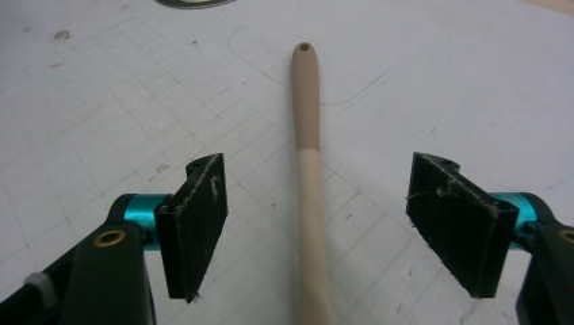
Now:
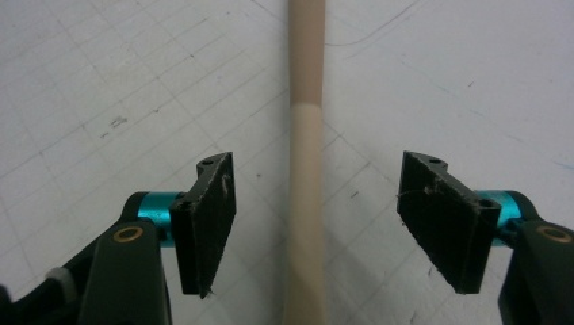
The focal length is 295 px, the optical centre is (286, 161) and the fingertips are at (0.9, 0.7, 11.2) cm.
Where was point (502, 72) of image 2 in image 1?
[457, 120]
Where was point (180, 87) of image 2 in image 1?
[210, 140]
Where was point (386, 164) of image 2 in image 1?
[372, 192]
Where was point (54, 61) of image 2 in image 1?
[111, 124]
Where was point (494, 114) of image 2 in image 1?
[453, 151]
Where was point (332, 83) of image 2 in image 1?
[327, 133]
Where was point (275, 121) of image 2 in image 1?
[285, 163]
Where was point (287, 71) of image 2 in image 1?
[292, 125]
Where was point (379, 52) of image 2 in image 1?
[362, 108]
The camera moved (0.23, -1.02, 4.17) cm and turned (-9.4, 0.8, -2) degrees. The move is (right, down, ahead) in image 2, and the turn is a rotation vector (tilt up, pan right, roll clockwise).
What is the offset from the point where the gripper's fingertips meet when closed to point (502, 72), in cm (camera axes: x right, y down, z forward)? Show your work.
Match in image 1: (457, 120)
Lens distortion: small
With the camera's turn undone = (457, 120) rotated by (9.4, -0.8, 2) degrees = (460, 76)
Disparity in x = 460 - 502 = -42 px
Pixels from centre = 460 - 286 = 174 px
Depth = (focal length * move right - pixels from centre * move ahead) / disparity = (295 * 0.23 - 174 * 4.17) / (-42) = (67.85 - 725.58) / (-42) = -657.73 / (-42) = 15.7 cm
Right of the camera = (x - centre x) * depth / focal length = (502 - 286) * 15.7 / 295 = 11.5 cm
Down from the camera = (y - centre y) * depth / focal length = (72 - 161) * 15.7 / 295 = -4.7 cm
Offset = (right, down, depth) - fingertips = (11.5, -4.7, 15.7) - (0.9, 0.7, 11.2) = (10.6, -5.4, 4.5) cm
Between the fingers? no
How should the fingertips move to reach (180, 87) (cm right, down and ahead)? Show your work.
Match in image 1: (210, 140)
Lens distortion: small
With the camera's turn undone = (210, 140) rotated by (9.4, -0.8, 2) degrees = (205, 87)
Disparity in x = 205 - 180 = 25 px
Pixels from centre = 205 - 286 = -81 px
Depth = (focal length * move right - pixels from centre * move ahead) / disparity = (295 * 0.23 - (-81) * 4.17) / 25 = (67.85 - (-337.77)) / 25 = 405.62 / 25 = 16.2 cm
Right of the camera = (x - centre x) * depth / focal length = (180 - 286) * 16.2 / 295 = -5.8 cm
Down from the camera = (y - centre y) * depth / focal length = (87 - 161) * 16.2 / 295 = -4.1 cm
Offset = (right, down, depth) - fingertips = (-5.8, -4.1, 16.2) - (0.9, 0.7, 11.2) = (-6.7, -4.8, 5.0) cm
Between the fingers? no
